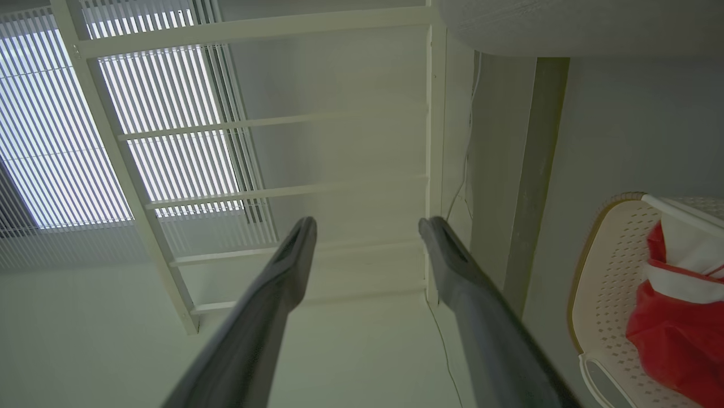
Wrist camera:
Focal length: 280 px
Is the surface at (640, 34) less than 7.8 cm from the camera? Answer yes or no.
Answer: No
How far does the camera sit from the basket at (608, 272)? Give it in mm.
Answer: 410 mm or so.
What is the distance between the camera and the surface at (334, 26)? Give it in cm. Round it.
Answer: Roughly 64 cm from the viewpoint.
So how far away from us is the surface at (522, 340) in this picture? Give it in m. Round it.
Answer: Approximately 0.06 m.
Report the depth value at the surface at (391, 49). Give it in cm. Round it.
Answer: The camera is 90 cm from the surface at (391, 49).
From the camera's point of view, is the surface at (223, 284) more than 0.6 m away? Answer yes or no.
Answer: Yes
